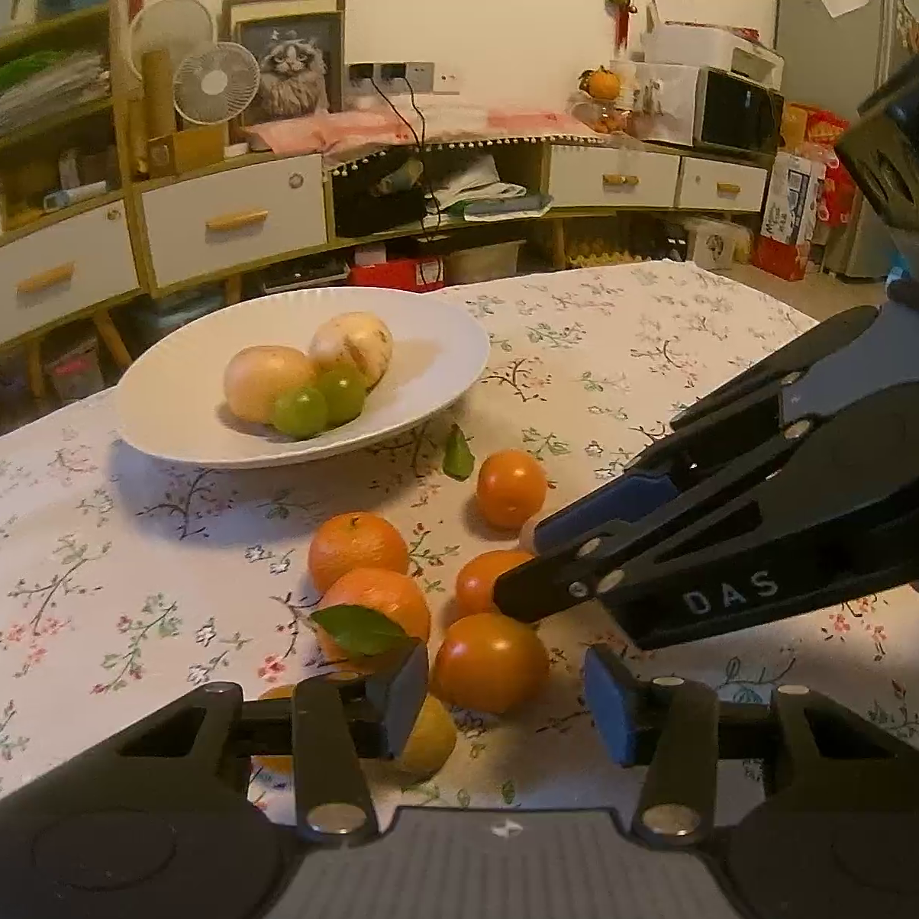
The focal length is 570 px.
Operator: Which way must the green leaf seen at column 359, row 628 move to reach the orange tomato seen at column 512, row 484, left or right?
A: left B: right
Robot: B
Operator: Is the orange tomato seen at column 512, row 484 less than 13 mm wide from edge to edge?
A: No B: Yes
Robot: A
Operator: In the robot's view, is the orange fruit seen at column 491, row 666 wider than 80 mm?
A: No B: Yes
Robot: A
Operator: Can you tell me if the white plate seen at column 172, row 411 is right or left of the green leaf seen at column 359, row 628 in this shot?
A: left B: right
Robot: A
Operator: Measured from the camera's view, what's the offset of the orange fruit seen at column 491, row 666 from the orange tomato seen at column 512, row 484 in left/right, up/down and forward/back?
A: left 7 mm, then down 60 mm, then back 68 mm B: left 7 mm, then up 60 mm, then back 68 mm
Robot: A
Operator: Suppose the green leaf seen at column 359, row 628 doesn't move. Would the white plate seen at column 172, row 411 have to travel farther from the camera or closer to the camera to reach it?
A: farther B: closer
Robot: B
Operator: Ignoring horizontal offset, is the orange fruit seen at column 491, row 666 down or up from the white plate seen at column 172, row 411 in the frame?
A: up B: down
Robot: B
